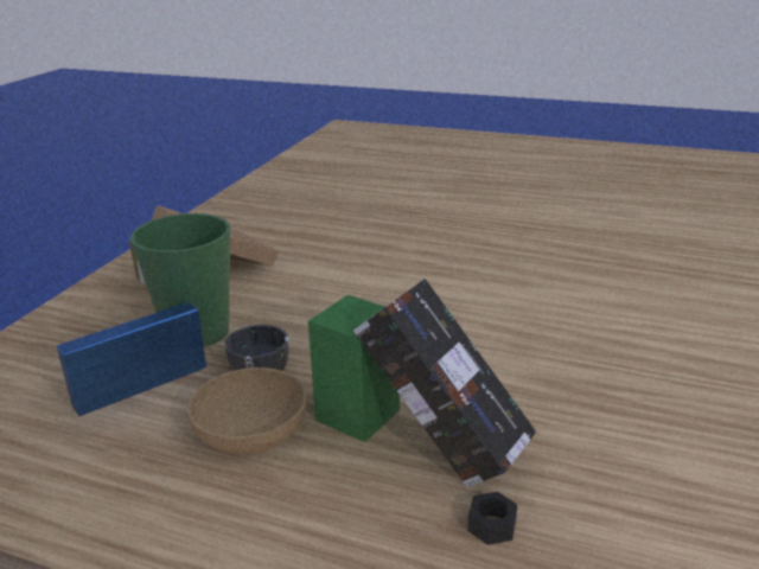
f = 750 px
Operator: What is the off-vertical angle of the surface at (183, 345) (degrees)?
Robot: Around 0 degrees
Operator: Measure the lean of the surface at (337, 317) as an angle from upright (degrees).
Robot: Around 90 degrees
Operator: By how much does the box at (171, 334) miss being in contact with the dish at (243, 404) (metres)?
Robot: Around 0.045 m
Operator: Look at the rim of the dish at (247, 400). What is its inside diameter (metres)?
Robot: Around 0.076 m
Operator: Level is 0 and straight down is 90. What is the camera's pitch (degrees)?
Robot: Around 27 degrees
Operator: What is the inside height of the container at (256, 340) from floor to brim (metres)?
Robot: Around 0.016 m
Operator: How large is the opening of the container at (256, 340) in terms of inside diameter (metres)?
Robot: Around 0.044 m
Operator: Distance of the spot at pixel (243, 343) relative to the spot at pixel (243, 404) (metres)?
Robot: Around 0.077 m
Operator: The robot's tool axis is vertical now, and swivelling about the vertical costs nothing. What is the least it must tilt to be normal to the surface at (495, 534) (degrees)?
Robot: Around 90 degrees
